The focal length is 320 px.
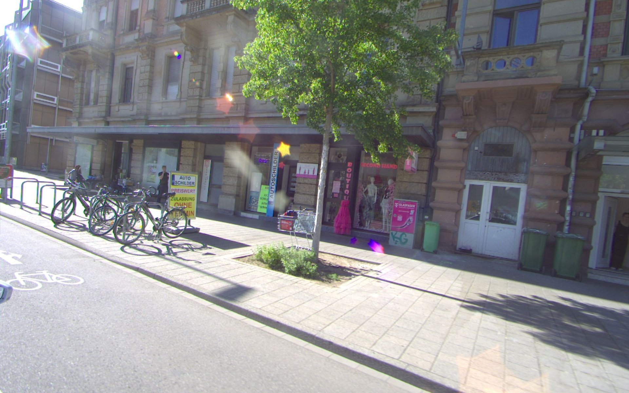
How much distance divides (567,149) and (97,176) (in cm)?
2284

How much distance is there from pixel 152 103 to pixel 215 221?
384 inches

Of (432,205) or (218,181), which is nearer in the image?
(432,205)

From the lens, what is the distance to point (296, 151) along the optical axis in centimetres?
1319

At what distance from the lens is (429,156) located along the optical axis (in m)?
10.1

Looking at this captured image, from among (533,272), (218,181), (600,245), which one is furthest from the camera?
(218,181)

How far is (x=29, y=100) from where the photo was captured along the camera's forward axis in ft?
134

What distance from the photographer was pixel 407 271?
685 centimetres

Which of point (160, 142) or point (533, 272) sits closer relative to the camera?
point (533, 272)

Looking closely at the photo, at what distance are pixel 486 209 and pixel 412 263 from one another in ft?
11.2

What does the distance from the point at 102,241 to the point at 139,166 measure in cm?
1202

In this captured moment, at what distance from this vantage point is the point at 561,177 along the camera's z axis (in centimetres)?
841

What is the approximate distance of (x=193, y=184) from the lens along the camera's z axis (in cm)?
913

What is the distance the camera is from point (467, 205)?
9745 millimetres

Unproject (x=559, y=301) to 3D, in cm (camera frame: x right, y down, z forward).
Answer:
(436, 166, 579)

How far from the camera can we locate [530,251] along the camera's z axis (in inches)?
318

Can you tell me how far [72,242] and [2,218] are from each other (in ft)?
13.1

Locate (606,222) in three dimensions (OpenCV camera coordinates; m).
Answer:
(8.08, 0.46, 8.99)

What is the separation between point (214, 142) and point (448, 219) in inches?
418

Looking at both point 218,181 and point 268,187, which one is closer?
point 268,187

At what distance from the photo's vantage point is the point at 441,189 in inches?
388

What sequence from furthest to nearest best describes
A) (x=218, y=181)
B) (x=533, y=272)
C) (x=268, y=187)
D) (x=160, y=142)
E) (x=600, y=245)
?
(x=160, y=142)
(x=218, y=181)
(x=268, y=187)
(x=600, y=245)
(x=533, y=272)

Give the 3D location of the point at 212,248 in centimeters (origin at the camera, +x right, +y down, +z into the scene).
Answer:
(-235, 93, 731)
